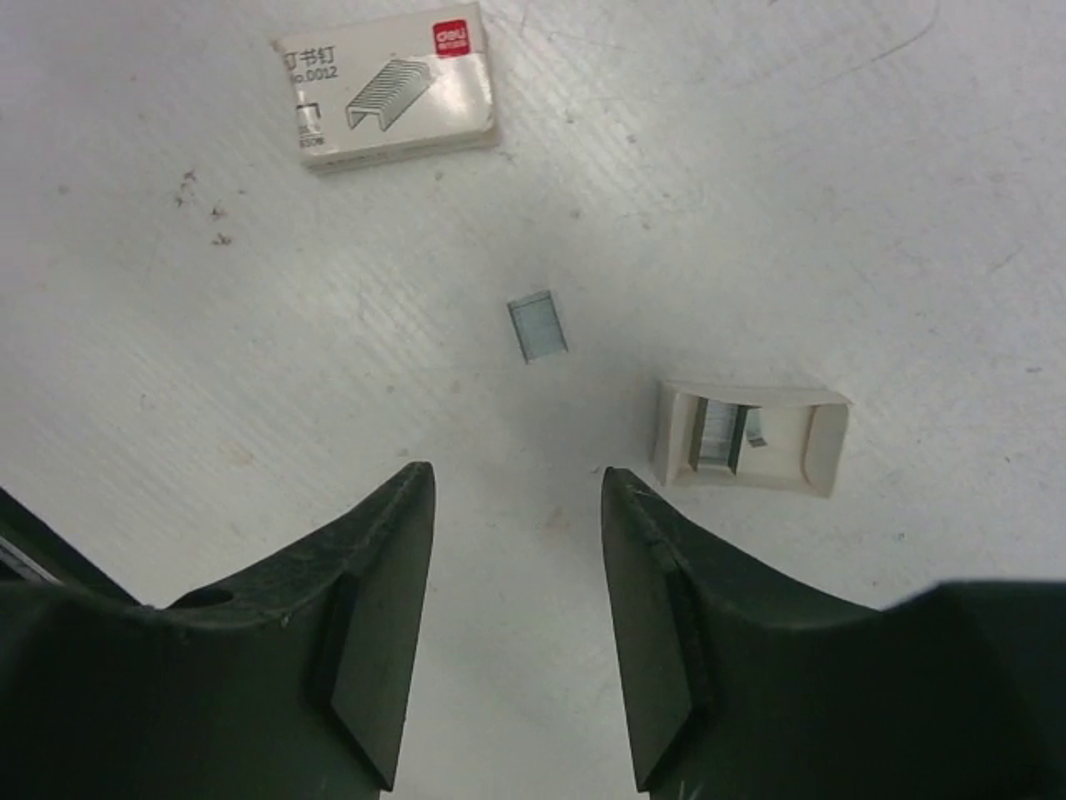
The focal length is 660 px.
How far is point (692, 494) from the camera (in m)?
0.207
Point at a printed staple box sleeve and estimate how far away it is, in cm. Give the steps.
Location: (387, 84)
Endpoints: (293, 105), (489, 72)
Size in pixels = sqrt((489 - 293)^2 + (105 - 72)^2) = 199 px
True size: about 4.9 cm
Depth = focal length * true size / size in pixels = 660 * 4.9 / 199 = 16.3 cm
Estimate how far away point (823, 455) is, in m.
0.199
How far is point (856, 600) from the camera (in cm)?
21.8
